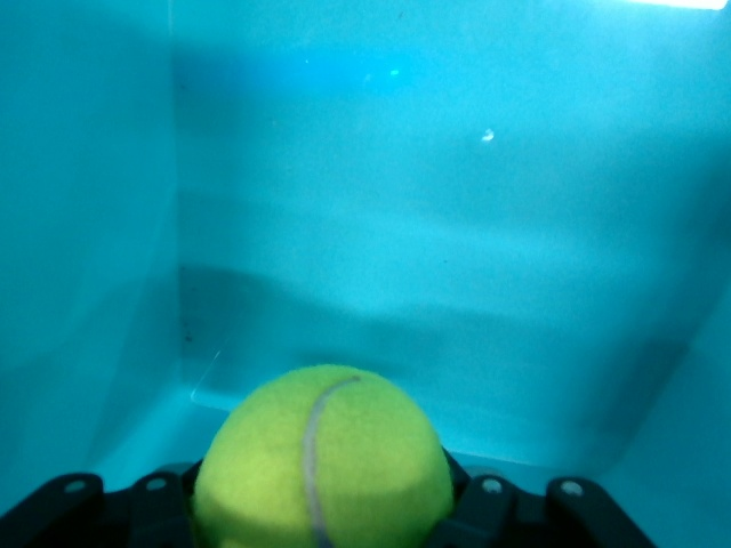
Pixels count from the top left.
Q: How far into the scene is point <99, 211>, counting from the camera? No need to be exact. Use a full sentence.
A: From where the picture was taken, point <99, 211> is about 132 millimeters away.
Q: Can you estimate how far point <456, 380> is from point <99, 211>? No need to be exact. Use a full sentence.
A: Point <456, 380> lies at a distance from point <99, 211> of about 160 millimeters.
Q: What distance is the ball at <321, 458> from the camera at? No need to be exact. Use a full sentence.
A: The distance from the camera to the ball at <321, 458> is 97 millimeters.
